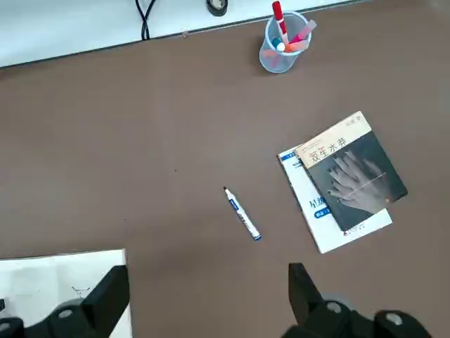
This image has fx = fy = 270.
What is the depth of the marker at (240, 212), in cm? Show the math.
Physical span ≈ 13.8 cm
Endpoints: (223, 187), (258, 239)
Apparent span = √((258 − 223)² + (239 − 187)²) = 63 px
Depth = focal length × physical span / apparent span = 270 × 13.8 / 63 = 59.1 cm
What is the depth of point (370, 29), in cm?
62.7
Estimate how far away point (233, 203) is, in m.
0.599
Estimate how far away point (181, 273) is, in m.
0.600
